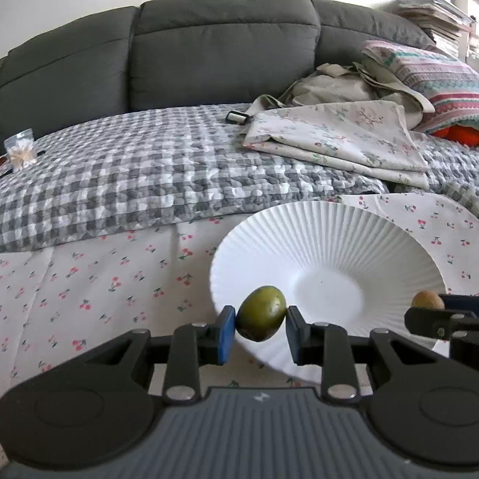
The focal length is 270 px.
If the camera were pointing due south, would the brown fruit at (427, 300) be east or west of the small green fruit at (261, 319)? West.
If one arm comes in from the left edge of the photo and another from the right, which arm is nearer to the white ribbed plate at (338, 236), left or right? Right.
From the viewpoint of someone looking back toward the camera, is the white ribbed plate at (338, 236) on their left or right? Left.
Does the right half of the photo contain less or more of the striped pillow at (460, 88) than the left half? More.
